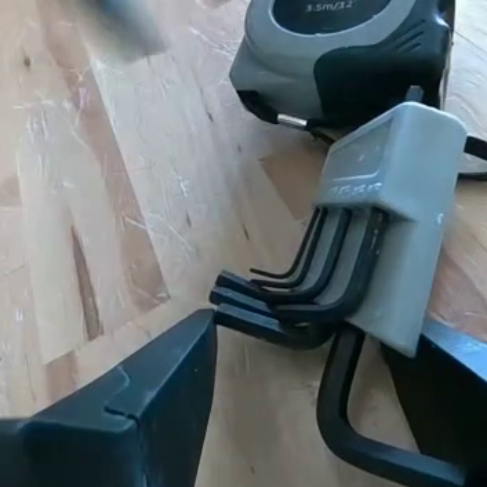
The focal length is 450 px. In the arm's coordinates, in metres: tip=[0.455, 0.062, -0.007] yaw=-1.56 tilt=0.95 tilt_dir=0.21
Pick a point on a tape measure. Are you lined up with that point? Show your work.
Tape measure: at (345, 50)
Where the gripper would land if lowered vertically: (306, 324)
Gap right in the image ≈ 0.019 m
Gap up in the image ≈ 0.058 m
Image right, in the arm's axes = (cos(yaw), sin(yaw)) = (cos(-1.56), sin(-1.56)) = (0.011, -1.000)
Image up, in the arm's axes = (-sin(yaw), cos(yaw)) = (1.000, 0.011)
Move = gap right * image right + gap up * image up = 0.019 * (0.011, -1.000) + 0.058 * (1.000, 0.011) = (0.058, -0.018) m
Target = tip + move = (0.455, 0.062) + (0.058, -0.018) = (0.513, 0.044) m
Length of the move = sqrt(0.058^2 + (-0.018)^2) = 0.061 m
Lined up (within 0.02 m)? 0.061 >= 0.02, so no
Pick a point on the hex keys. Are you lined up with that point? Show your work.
Hex keys: at (367, 262)
Where the gripper would land if lowered vertically: (306, 324)
Gap right in the image ≈ 0.017 m
Gap up in the image ≈ 0.003 m
Image right, in the arm's axes = (cos(yaw), sin(yaw)) = (cos(-1.56), sin(-1.56)) = (0.011, -1.000)
Image up, in the arm's axes = (-sin(yaw), cos(yaw)) = (1.000, 0.011)
Move = gap right * image right + gap up * image up = 0.017 * (0.011, -1.000) + 0.003 * (1.000, 0.011) = (0.003, -0.017) m
Target = tip + move = (0.455, 0.062) + (0.003, -0.017) = (0.458, 0.045) m
Length of the move = sqrt(0.003^2 + (-0.017)^2) = 0.017 m
Lined up (within 0.02 m)? 0.017 < 0.02, so yes
